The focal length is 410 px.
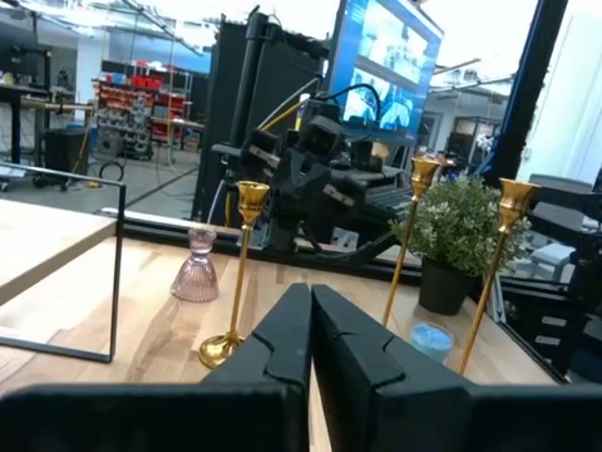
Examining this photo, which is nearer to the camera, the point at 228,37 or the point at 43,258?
the point at 43,258

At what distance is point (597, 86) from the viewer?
3.00 m

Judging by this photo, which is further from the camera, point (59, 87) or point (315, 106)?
point (59, 87)

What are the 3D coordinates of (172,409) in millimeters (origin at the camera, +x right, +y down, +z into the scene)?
(-11, 16, 34)

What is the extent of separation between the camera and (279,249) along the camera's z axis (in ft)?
2.63

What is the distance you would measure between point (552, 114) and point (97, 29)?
13.870 feet

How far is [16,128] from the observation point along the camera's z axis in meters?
3.45

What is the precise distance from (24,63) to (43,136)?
0.66 metres

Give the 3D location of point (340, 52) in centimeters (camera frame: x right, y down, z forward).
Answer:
(9.8, -43.7, 103.2)

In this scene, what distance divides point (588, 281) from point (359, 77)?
2.406ft

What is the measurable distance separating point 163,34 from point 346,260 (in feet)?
13.46

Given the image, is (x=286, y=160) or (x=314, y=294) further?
(x=286, y=160)

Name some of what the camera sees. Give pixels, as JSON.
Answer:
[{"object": "candlesticks", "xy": [240, 271]}]

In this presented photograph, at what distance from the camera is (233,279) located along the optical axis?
0.67 meters

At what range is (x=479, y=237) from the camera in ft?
1.97

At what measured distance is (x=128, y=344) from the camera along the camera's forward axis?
1.445 feet

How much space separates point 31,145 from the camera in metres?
3.70

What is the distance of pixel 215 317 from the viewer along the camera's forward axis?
537mm
